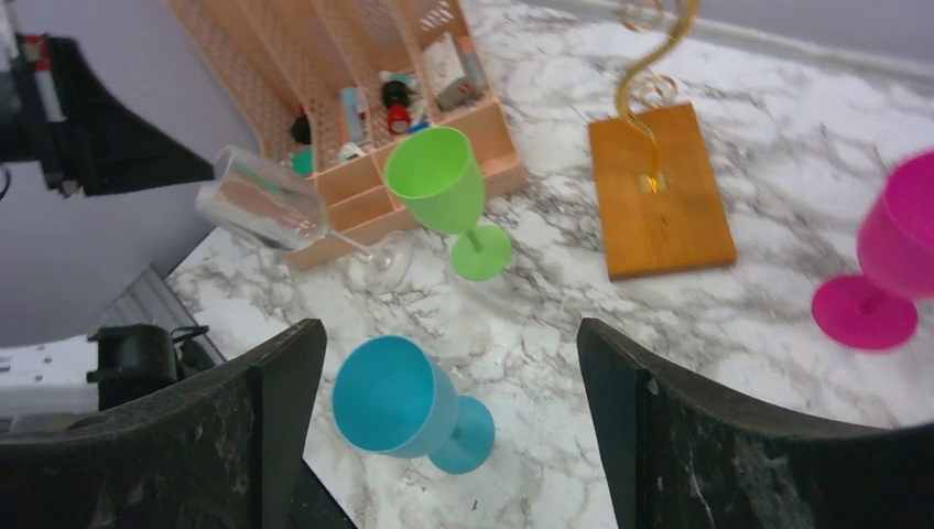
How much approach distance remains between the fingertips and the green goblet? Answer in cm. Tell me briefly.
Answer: 29.9 centimeters along the approach axis.
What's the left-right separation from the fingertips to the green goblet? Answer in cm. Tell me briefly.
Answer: Looks like 3.0 centimeters left.
